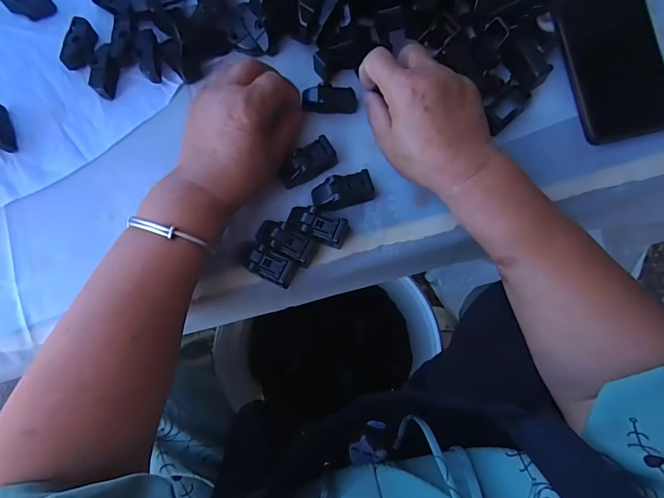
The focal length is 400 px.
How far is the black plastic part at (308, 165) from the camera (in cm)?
33.2
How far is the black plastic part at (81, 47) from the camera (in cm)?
35.7
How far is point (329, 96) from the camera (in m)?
0.339
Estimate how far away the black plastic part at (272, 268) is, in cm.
31.8
